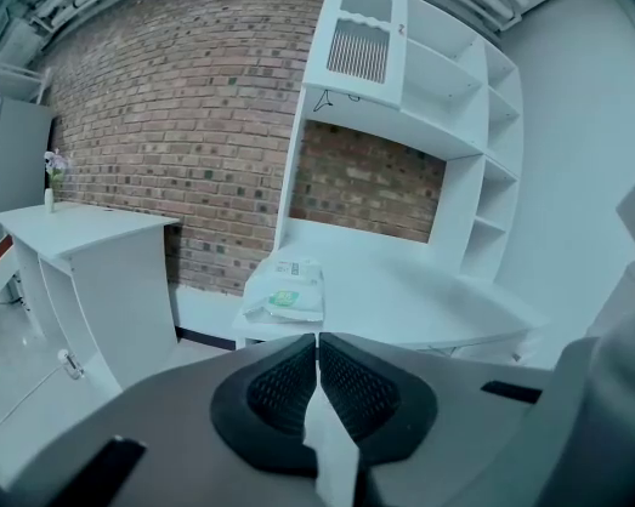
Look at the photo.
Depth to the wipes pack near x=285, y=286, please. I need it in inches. 9.3 in.
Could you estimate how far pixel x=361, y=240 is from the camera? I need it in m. 0.811 m.
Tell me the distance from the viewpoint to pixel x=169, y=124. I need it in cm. 62.3 cm.
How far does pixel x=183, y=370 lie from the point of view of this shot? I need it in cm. 6.1 cm.
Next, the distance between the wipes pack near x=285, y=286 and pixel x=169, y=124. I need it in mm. 1032 mm.
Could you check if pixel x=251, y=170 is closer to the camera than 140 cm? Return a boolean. True
